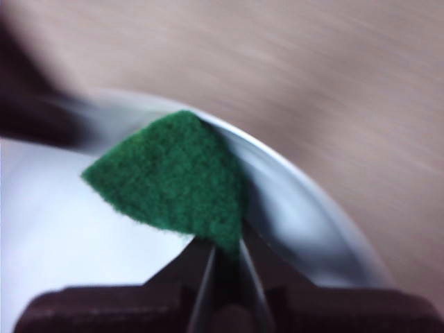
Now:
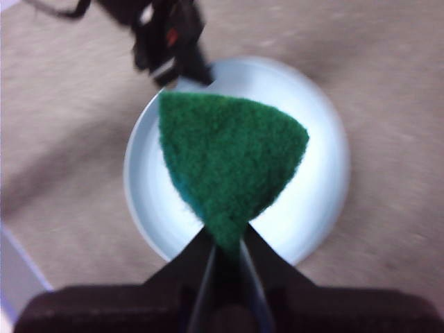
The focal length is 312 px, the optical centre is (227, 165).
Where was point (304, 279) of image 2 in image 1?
on the gripper
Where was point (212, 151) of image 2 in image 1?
moved
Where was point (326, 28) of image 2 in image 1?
[339, 39]
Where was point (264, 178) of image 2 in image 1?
moved
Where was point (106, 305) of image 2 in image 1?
on the gripper
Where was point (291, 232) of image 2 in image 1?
hidden
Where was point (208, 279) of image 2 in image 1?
on the gripper
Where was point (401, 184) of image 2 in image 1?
[433, 231]
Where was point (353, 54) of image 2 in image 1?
[371, 69]
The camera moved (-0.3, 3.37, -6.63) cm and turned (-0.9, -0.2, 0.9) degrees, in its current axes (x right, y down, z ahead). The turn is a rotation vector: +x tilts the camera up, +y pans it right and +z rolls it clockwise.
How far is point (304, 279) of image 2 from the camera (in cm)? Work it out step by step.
Match in image 1: it moves with the camera, so can't triangulate
Depth by eye ≈ 8.5 cm
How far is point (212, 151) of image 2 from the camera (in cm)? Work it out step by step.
Match in image 1: it moved, so can't triangulate
Depth by eye ≈ 11.6 cm
